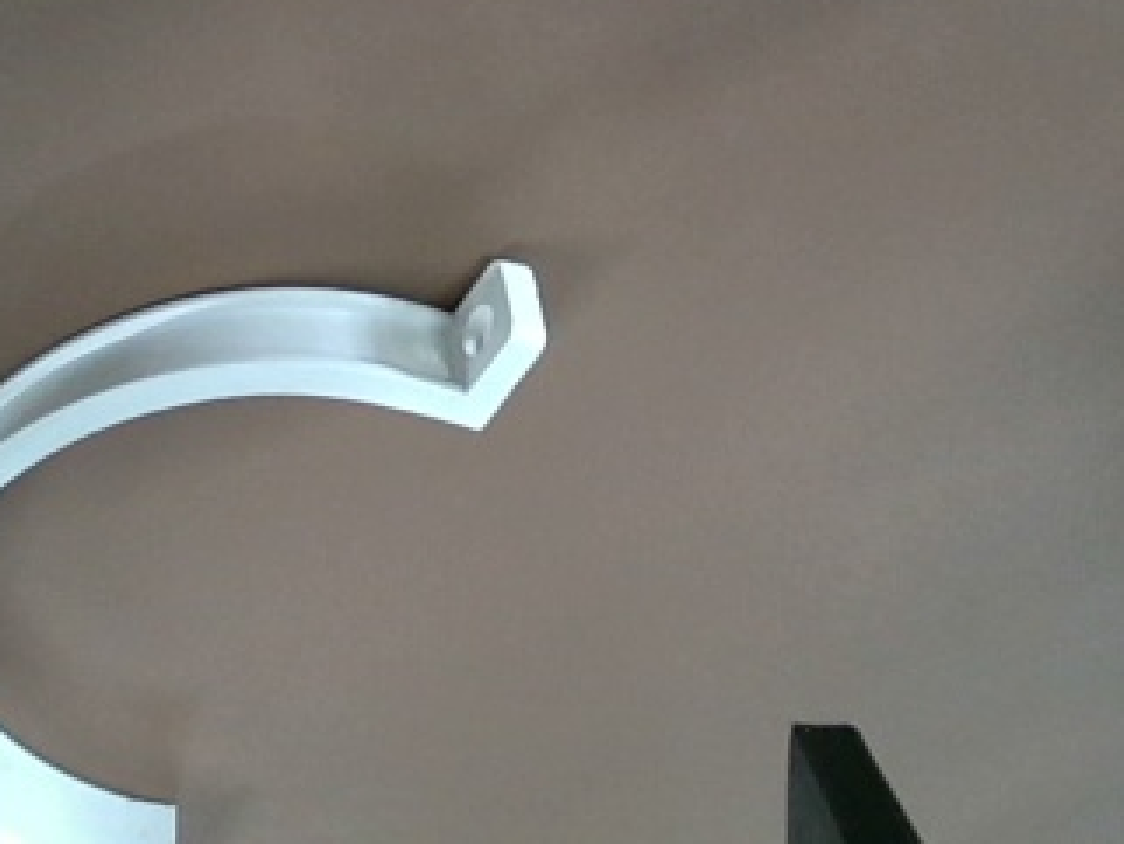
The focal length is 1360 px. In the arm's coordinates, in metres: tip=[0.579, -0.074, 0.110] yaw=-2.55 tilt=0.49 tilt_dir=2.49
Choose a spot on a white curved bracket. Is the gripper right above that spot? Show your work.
White curved bracket: at (278, 341)
Going straight down, the gripper lands at: (321, 252)
Gap right in the image ≈ -0.010 m
Gap up in the image ≈ -0.008 m
Image right, in the arm's axes = (cos(yaw), sin(yaw)) = (cos(-2.55), sin(-2.55)) = (-0.830, -0.558)
Image up, in the arm's axes = (-sin(yaw), cos(yaw)) = (0.558, -0.830)
Move = gap right × image right + gap up × image up = -0.010 × (-0.830, -0.558) + (-0.008) × (0.558, -0.830) = (0.004, 0.012) m
New position = tip + move = (0.579, -0.074) + (0.004, 0.012) = (0.583, -0.062) m
Length of the move = √(0.004² + 0.012²) = 0.013 m
Lined up (within 0.02 m)? 0.013 < 0.02, so yes
